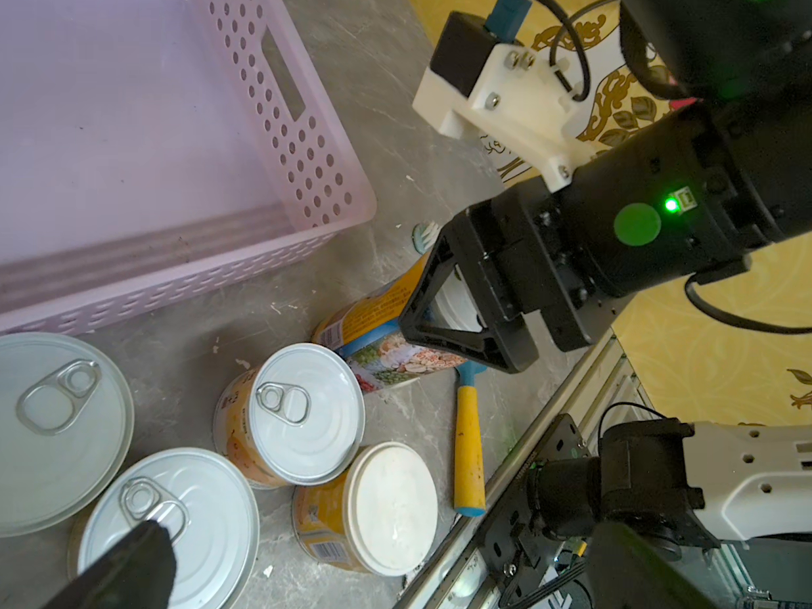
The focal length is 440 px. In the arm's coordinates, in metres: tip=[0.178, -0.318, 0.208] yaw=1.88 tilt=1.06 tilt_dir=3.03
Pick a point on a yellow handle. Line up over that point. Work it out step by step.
Yellow handle: pixel (469, 455)
Going straight down, the gripper lands at: (186, 537)
Gap right in the image ≈ 0.235 m
Gap up in the image ≈ 0.056 m
Image right, in the arm's axes = (cos(yaw), sin(yaw)) = (cos(1.88), sin(1.88)) = (-0.304, 0.953)
Image up, in the arm's axes = (-sin(yaw), cos(yaw)) = (-0.953, -0.304)
Move = gap right * image right + gap up * image up = 0.235 * (-0.304, 0.953) + 0.056 * (-0.953, -0.304) = (-0.125, 0.207) m
New position = tip + move = (0.178, -0.318) + (-0.125, 0.207) = (0.053, -0.111) m
Distance to move = sqrt((-0.125)^2 + 0.207^2) = 0.242 m
Lined up already (within 0.02 m)? 0.242 >= 0.02, so no
